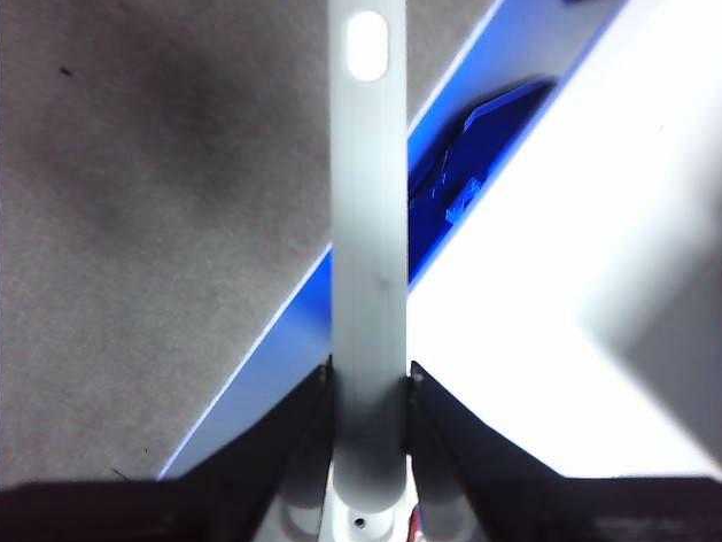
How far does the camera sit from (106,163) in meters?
0.263

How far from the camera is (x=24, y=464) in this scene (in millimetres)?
280

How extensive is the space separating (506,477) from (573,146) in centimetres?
22.1

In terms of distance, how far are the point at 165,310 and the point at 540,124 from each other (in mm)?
212

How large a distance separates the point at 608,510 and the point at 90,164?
0.275 m

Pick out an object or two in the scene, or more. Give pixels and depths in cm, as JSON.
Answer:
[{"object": "brush handle", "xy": [367, 261], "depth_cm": 11.0}]

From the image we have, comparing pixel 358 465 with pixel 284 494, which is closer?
pixel 284 494

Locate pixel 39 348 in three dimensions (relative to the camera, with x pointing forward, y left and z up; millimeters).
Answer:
(273, 166, -40)

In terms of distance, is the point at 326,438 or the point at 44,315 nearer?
the point at 326,438

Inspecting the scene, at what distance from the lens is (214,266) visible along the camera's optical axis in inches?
10.63

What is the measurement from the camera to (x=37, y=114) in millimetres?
260

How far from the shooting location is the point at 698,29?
25.4cm

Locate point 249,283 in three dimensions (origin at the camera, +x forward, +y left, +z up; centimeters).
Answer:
(27.1, 5.8, -0.6)

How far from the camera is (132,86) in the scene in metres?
0.259

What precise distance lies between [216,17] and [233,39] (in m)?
0.013

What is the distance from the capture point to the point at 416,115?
262 millimetres

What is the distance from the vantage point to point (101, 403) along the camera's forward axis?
0.277 metres

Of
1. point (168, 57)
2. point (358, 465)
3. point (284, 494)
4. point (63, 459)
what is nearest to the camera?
point (284, 494)
